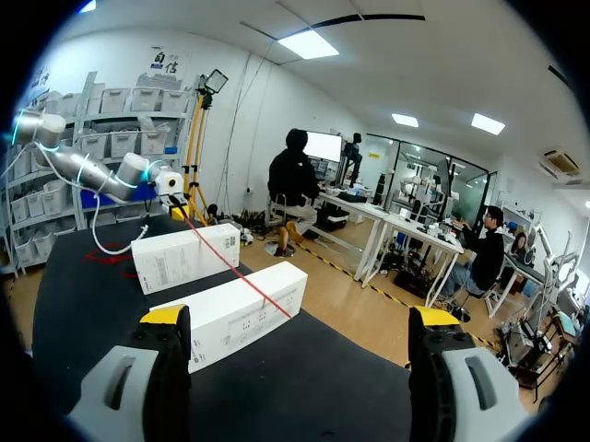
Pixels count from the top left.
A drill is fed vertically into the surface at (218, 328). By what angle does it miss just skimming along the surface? 2 deg
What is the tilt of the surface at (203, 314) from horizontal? 1 deg
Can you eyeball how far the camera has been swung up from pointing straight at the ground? 70 deg
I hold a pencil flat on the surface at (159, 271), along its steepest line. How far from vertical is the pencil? 0 deg
